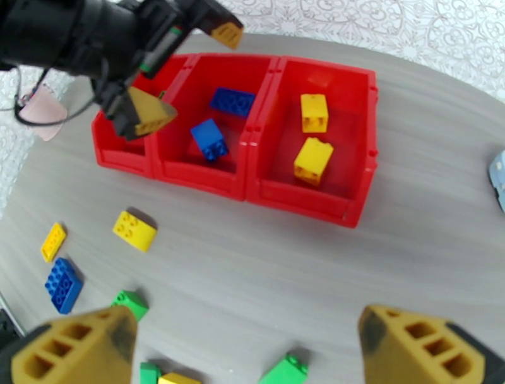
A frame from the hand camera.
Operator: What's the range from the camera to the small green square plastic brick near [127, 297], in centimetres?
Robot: 26.1 cm
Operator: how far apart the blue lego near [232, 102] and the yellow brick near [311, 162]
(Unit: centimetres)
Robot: 14.7 cm
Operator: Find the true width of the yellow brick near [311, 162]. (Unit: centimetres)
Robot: 3.3 cm
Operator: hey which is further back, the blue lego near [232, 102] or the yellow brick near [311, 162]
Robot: The blue lego
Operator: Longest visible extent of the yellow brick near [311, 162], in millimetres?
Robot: 48 mm
